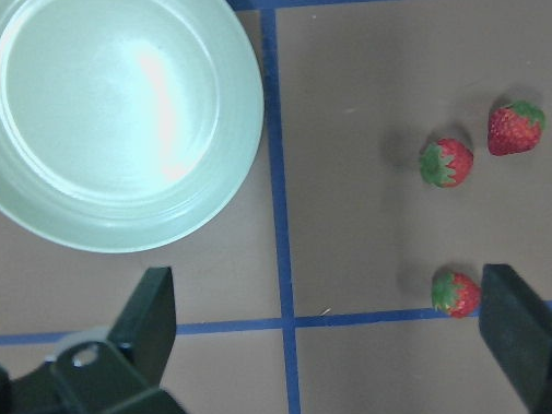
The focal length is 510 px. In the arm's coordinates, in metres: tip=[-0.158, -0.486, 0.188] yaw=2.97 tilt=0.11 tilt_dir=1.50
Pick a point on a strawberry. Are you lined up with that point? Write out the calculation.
Strawberry: at (517, 123)
Spot straight below the gripper: (309, 124)
Error right in the picture ≈ 0.125 m
Error up in the picture ≈ 0.004 m
Picture right, in the arm's axes = (cos(yaw), sin(yaw)) = (cos(2.97), sin(2.97)) = (-0.985, 0.171)
Picture up, in the arm's axes = (-sin(yaw), cos(yaw)) = (-0.171, -0.985)
Move = error right × picture right + error up × picture up = 0.125 × (-0.985, 0.171) + 0.004 × (-0.171, -0.985) = (-0.124, 0.017) m
Target = tip + move = (-0.158, -0.486) + (-0.124, 0.017) = (-0.282, -0.469) m
Distance to move = √((-0.124)² + 0.017²) = 0.125 m
Lined up (within 0.02 m)? 0.125 ≥ 0.02, so no
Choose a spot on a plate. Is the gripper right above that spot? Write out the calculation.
Plate: at (100, 98)
Spot straight below the gripper: (309, 124)
Error right in the picture ≈ -0.134 m
Error up in the picture ≈ 0.021 m
Picture right, in the arm's axes = (cos(yaw), sin(yaw)) = (cos(2.97), sin(2.97)) = (-0.985, 0.171)
Picture up, in the arm's axes = (-sin(yaw), cos(yaw)) = (-0.171, -0.985)
Move = error right × picture right + error up × picture up = -0.134 × (-0.985, 0.171) + 0.021 × (-0.171, -0.985) = (0.128, -0.044) m
Target = tip + move = (-0.158, -0.486) + (0.128, -0.044) = (-0.030, -0.530) m
Distance to move = √(0.128² + (-0.044)²) = 0.135 m
Lined up (within 0.02 m)? 0.135 ≥ 0.02, so no
